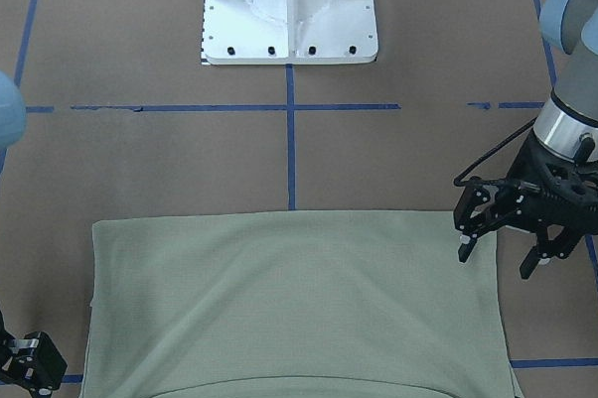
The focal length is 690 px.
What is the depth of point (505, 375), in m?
0.819
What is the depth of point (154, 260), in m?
0.862
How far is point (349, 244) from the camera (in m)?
0.890
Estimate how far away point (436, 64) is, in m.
1.050
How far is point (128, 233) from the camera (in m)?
0.877
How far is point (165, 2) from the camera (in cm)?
107.1
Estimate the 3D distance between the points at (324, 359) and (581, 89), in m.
0.412
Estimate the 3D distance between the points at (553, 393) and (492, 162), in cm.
33.8
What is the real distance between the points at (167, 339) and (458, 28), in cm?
66.0
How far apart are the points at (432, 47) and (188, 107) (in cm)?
38.7
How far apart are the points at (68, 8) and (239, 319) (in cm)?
59.4
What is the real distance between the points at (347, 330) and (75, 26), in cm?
64.0
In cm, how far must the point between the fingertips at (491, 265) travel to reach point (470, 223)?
7.1
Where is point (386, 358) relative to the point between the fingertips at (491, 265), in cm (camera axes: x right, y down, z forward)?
-12.5, 11.3, 0.8
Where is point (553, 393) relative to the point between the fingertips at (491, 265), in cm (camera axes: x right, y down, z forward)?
7.9, 15.6, 1.3
